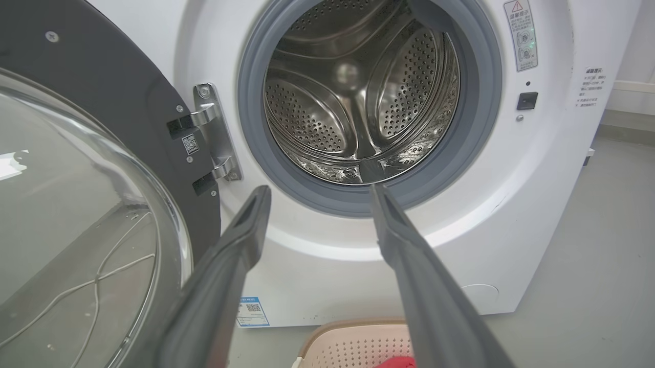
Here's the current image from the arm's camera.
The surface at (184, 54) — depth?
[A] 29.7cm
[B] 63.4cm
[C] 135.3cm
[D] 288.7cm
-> A
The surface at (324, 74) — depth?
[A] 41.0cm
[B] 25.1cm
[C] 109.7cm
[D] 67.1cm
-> D
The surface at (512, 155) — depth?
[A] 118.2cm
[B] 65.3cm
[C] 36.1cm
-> C
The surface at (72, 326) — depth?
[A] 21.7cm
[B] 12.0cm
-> A
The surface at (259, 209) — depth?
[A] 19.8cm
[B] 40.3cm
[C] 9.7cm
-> C
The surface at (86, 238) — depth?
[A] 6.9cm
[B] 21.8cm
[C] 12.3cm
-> B
